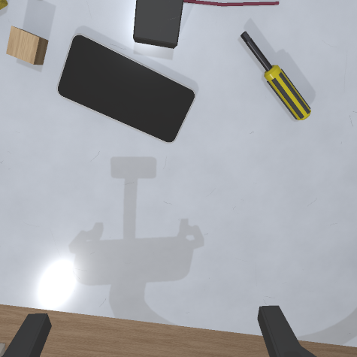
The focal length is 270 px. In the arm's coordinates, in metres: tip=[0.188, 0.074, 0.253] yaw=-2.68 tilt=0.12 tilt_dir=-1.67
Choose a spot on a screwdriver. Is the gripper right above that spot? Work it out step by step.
Screwdriver: at (280, 83)
Going straight down, the gripper lands at: (150, 158)
Offset right in the picture ≈ 0.159 m
Offset up in the picture ≈ 0.089 m
Picture right, in the arm's axes = (cos(yaw), sin(yaw)) = (cos(-2.68), sin(-2.68)) = (-0.895, -0.445)
Picture up, in the arm's axes = (-sin(yaw), cos(yaw)) = (0.445, -0.895)
Move = offset right × picture right + offset up × picture up = 0.159 × (-0.895, -0.445) + 0.089 × (0.445, -0.895) = (-0.103, -0.150) m
New position = tip + move = (0.188, 0.074) + (-0.103, -0.150) = (0.085, -0.076) m
Distance to move = √((-0.103)² + (-0.150)²) = 0.182 m
Lined up (within 0.02 m)? 0.182 ≥ 0.02, so no
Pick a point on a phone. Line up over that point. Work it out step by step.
Phone: at (124, 89)
Going straight down, the gripper lands at: (150, 158)
Offset right in the picture ≈ -0.025 m
Offset up in the picture ≈ 0.089 m
Picture right, in the arm's axes = (cos(yaw), sin(yaw)) = (cos(-2.68), sin(-2.68)) = (-0.895, -0.445)
Picture up, in the arm's axes = (-sin(yaw), cos(yaw)) = (0.445, -0.895)
Move = offset right × picture right + offset up × picture up = -0.025 × (-0.895, -0.445) + 0.089 × (0.445, -0.895) = (0.062, -0.069) m
New position = tip + move = (0.188, 0.074) + (0.062, -0.069) = (0.250, 0.005) m
Distance to move = √(0.062² + (-0.069)²) = 0.093 m
Lined up before the move (within 0.02 m)? 0.093 ≥ 0.02, so no
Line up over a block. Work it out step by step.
Block: at (158, 20)
Going straight down, the gripper lands at: (150, 158)
Offset right in the picture ≈ 0.017 m
Offset up in the picture ≈ 0.155 m
Picture right, in the arm's axes = (cos(yaw), sin(yaw)) = (cos(-2.68), sin(-2.68)) = (-0.895, -0.445)
Picture up, in the arm's axes = (-sin(yaw), cos(yaw)) = (0.445, -0.895)
Move = offset right × picture right + offset up × picture up = 0.017 × (-0.895, -0.445) + 0.155 × (0.445, -0.895) = (0.054, -0.146) m
New position = tip + move = (0.188, 0.074) + (0.054, -0.146) = (0.242, -0.072) m
Distance to move = √(0.054² + (-0.146)²) = 0.156 m
Lined up before the move (within 0.02 m)? 0.156 ≥ 0.02, so no
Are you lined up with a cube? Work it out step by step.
Cube: at (26, 46)
Going straight down, the gripper lands at: (150, 158)
Offset right in the picture ≈ -0.119 m
Offset up in the picture ≈ 0.137 m
Picture right, in the arm's axes = (cos(yaw), sin(yaw)) = (cos(-2.68), sin(-2.68)) = (-0.895, -0.445)
Picture up, in the arm's axes = (-sin(yaw), cos(yaw)) = (0.445, -0.895)
Move = offset right × picture right + offset up × picture up = -0.119 × (-0.895, -0.445) + 0.137 × (0.445, -0.895) = (0.167, -0.070) m
New position = tip + move = (0.188, 0.074) + (0.167, -0.070) = (0.355, 0.004) m
Distance to move = √(0.167² + (-0.070)²) = 0.181 m
Lined up (within 0.02 m)? 0.181 ≥ 0.02, so no
